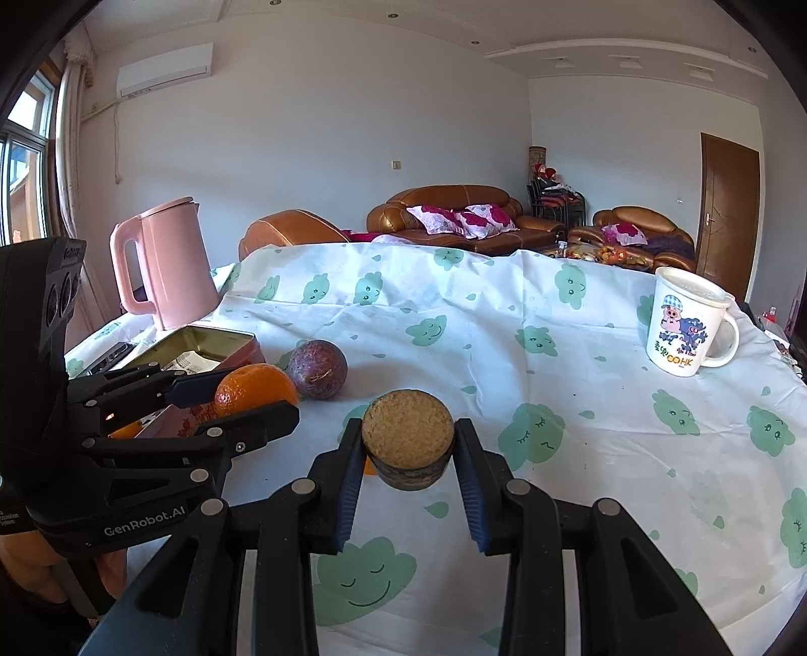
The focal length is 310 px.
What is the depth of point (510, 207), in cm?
329.5
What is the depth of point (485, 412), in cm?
23.1
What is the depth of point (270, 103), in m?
1.738
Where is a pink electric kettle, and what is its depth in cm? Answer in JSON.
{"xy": [166, 235], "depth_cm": 36.8}
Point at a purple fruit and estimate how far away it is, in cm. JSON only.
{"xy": [318, 365], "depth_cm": 23.5}
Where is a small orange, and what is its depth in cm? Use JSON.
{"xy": [253, 386], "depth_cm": 14.4}
